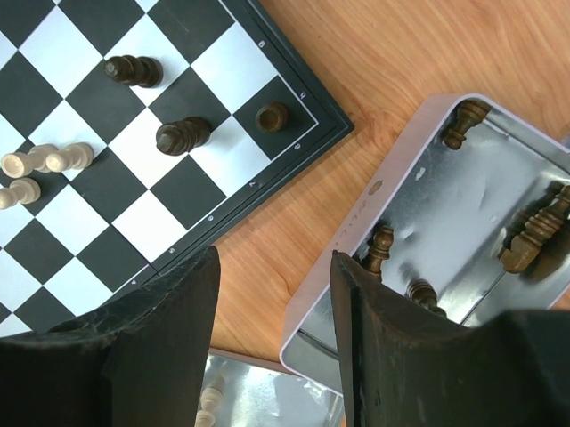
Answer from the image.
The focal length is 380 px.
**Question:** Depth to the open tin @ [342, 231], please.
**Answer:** 0.246 metres

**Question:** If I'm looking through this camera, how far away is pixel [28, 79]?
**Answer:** 0.223 metres

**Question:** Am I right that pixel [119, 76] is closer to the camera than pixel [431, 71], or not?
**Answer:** yes

